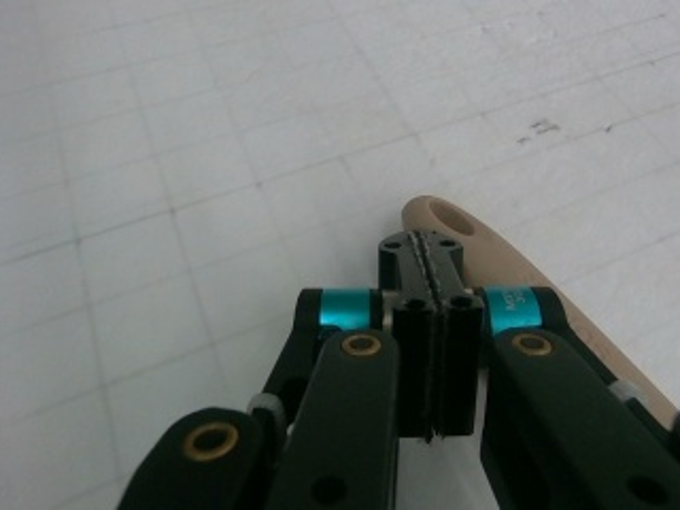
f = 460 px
- Give a pixel on the beige wooden spoon, and its distance along the optical axis in centimetres.
- (472, 256), 9.8 centimetres
